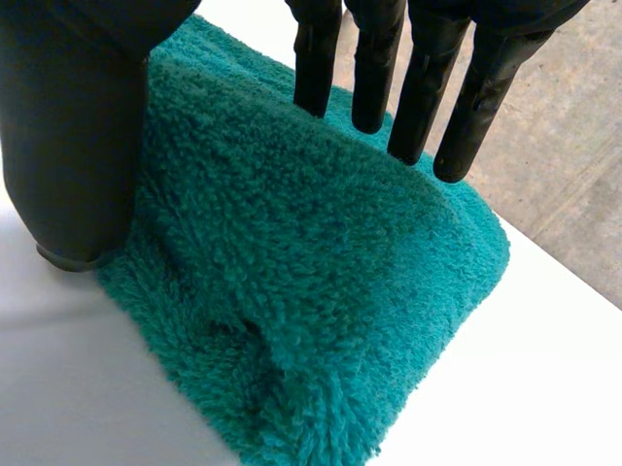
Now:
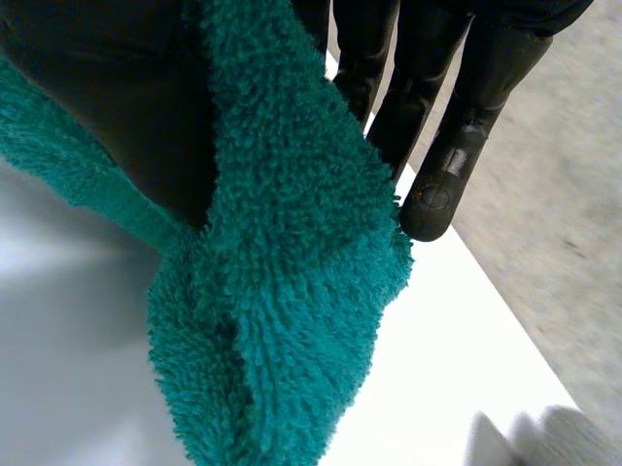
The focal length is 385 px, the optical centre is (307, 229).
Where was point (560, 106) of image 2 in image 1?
out of view
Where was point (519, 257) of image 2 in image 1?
out of view
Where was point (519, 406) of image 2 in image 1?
out of view
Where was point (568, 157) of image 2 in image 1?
out of view
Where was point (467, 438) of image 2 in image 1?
out of view
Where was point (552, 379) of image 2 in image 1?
out of view
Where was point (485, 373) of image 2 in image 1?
out of view
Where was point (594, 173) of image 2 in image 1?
out of view
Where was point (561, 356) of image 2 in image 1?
out of view
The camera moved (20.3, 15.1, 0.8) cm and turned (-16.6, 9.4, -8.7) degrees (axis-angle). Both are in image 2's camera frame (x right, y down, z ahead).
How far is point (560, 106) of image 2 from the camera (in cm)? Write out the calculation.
In image 1: out of view, so can't triangulate
Depth ≈ 46.7 cm
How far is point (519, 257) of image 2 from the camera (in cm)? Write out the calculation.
In image 1: out of view, so can't triangulate
Depth ≈ 51.3 cm
